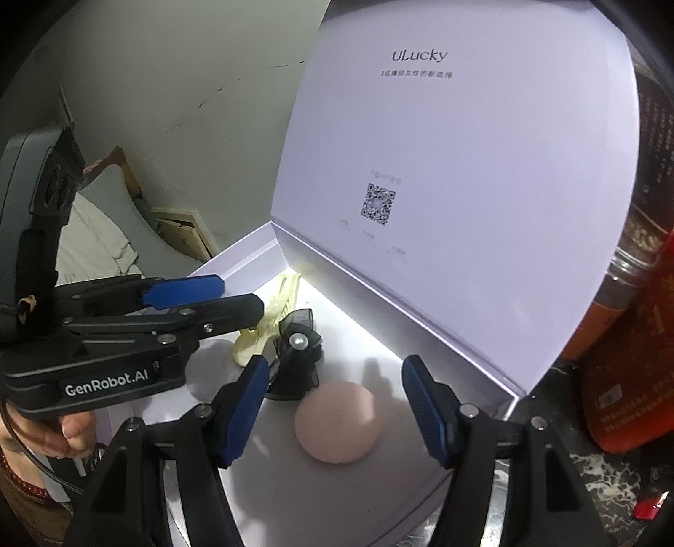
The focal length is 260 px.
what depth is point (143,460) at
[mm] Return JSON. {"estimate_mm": 47}
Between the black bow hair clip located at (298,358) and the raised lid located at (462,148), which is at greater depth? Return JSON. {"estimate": "black bow hair clip"}
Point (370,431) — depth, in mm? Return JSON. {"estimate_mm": 126}
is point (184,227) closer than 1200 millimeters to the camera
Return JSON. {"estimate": true}
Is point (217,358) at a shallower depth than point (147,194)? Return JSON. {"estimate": true}
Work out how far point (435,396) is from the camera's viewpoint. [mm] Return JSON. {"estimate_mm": 84}
